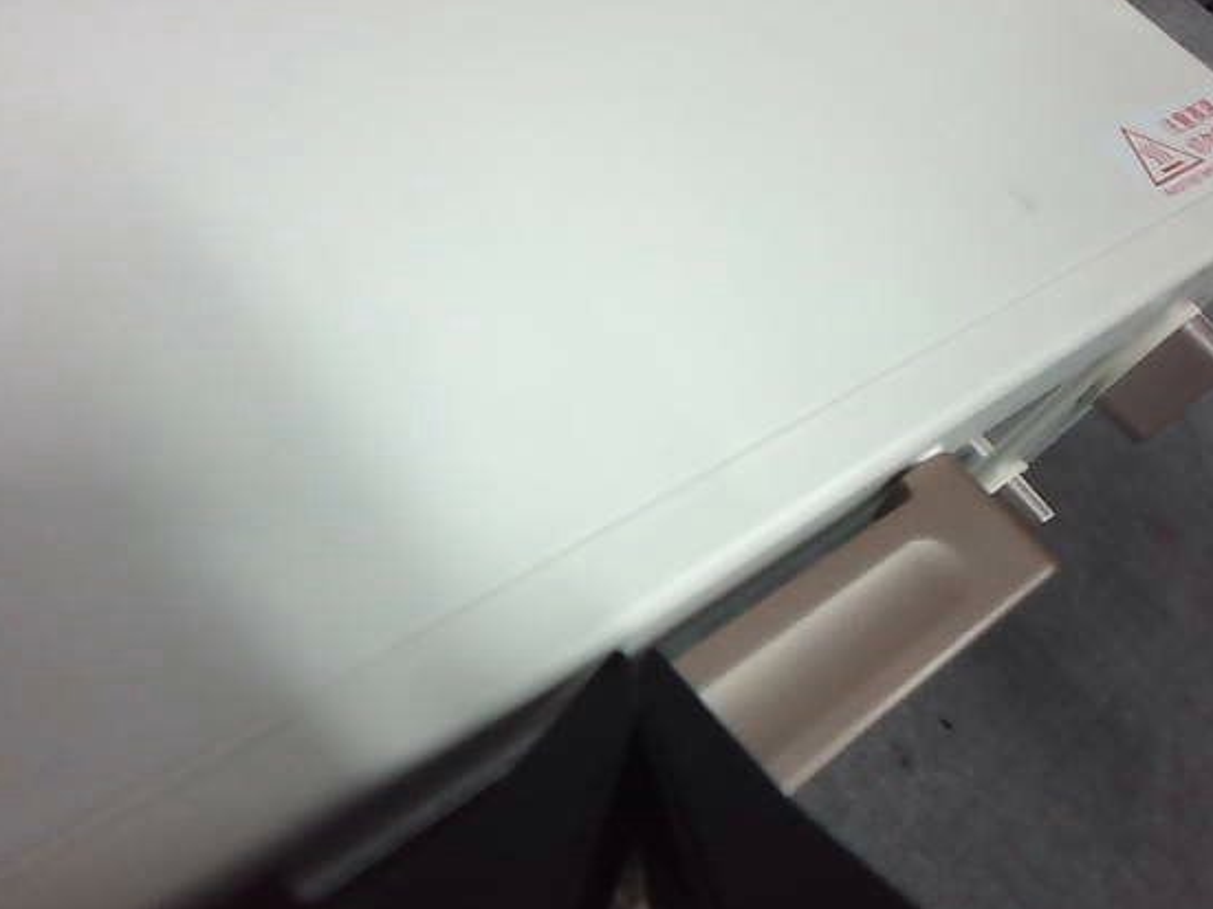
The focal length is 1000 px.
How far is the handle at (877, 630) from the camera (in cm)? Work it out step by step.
True size ≈ 2.2 cm
Opposite edges: (819, 560), (921, 682)
Apparent size = √((921 - 819)² + (682 - 560)²) = 159 px
Distance from the camera = focal length × true size / apparent size = 1000 × 2.2 / 159 = 13.8 cm
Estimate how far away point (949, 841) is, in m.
0.34
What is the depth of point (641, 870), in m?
0.11
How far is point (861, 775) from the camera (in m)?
0.34
